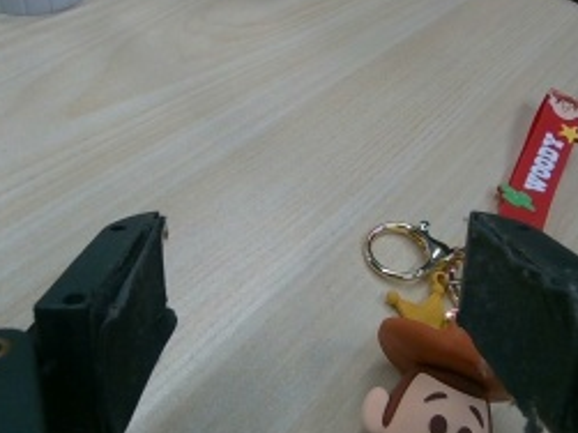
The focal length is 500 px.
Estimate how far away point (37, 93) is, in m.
0.188
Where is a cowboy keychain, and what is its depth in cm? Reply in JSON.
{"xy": [427, 418], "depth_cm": 11.2}
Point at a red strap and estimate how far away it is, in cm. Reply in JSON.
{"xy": [526, 196], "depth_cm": 18.3}
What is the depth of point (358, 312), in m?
0.152
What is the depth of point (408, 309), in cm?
15.1
